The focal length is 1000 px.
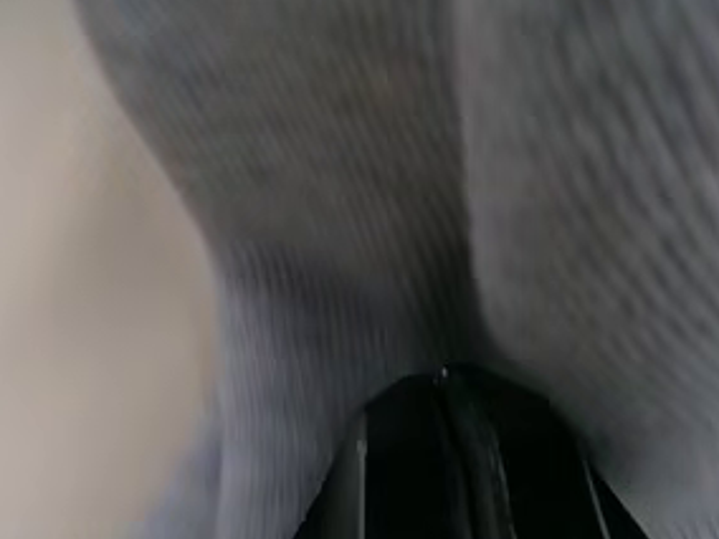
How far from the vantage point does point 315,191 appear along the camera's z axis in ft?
0.277

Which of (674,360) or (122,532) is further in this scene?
(122,532)

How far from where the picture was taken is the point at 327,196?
8.4 cm

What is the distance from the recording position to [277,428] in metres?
0.094

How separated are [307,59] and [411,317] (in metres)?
0.025

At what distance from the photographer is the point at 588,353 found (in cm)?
6.8

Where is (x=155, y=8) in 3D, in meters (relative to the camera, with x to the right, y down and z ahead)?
(-0.016, -0.020, 0.078)

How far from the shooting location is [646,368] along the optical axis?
6.7 cm

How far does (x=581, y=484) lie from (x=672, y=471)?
1.4 cm

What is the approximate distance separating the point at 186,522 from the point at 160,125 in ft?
0.124

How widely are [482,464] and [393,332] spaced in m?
0.025

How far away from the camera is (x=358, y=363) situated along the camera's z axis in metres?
0.092

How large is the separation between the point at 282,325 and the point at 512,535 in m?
0.038

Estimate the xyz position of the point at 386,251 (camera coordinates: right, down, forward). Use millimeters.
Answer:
(2, -1, 86)

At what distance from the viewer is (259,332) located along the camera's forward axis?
0.097 metres

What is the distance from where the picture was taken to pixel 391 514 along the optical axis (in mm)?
64

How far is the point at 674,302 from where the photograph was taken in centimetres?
6.2

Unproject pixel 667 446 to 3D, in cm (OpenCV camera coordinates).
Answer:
(2.3, 1.3, 7.3)

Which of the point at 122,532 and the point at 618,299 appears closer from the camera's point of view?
the point at 618,299
